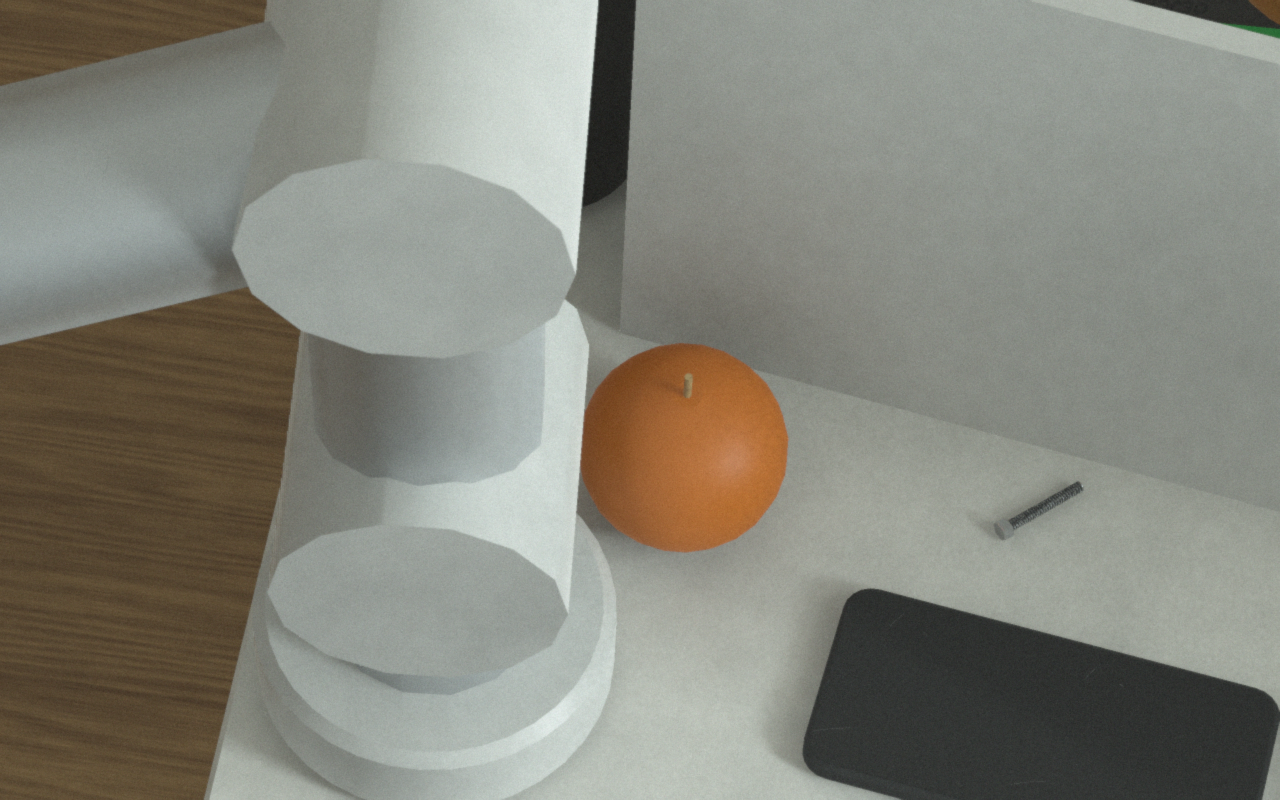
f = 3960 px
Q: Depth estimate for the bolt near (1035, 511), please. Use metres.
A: About 1.28 metres.
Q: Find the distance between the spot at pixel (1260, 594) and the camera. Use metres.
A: About 1.27 metres.
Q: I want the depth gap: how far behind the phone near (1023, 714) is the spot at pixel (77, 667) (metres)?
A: About 0.91 metres.
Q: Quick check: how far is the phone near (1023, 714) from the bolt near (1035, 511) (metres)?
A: About 0.08 metres.
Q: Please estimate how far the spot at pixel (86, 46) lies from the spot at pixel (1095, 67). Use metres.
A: About 1.33 metres.
